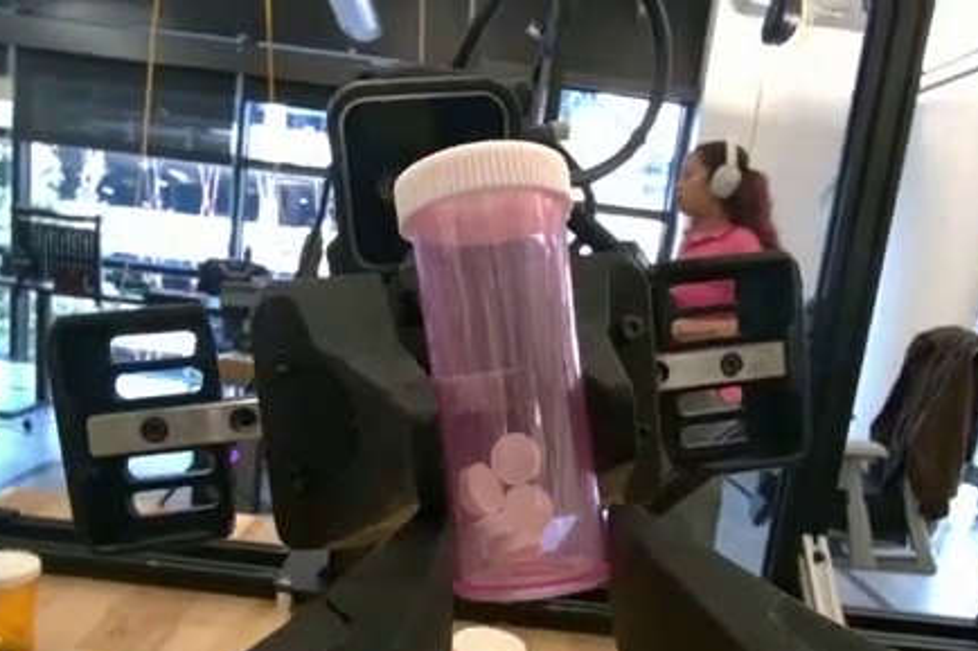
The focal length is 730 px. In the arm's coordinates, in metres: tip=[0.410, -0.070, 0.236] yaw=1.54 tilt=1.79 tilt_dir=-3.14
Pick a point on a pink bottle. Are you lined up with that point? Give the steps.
Pink bottle: at (510, 386)
Spot straight below the gripper: (528, 539)
Offset right in the image ≈ -0.007 m
Offset up in the image ≈ -0.006 m, after correcting for the viewing angle (in raw pixels, the point is above the landing spot)
Image right, in the arm's axes = (cos(yaw), sin(yaw)) = (cos(1.54), sin(1.54)) = (0.031, 1.000)
Image up, in the arm's axes = (-sin(yaw), cos(yaw)) = (-1.000, 0.031)
Move = offset right * image right + offset up * image up = -0.007 * (0.031, 1.000) + (-0.006) * (-1.000, 0.031) = (0.006, -0.007) m
New position = tip + move = (0.410, -0.070) + (0.006, -0.007) = (0.416, -0.077) m
Distance to move = sqrt(0.006^2 + (-0.007)^2) = 0.009 m
Lined up (within 0.02 m)? 0.009 < 0.02, so yes
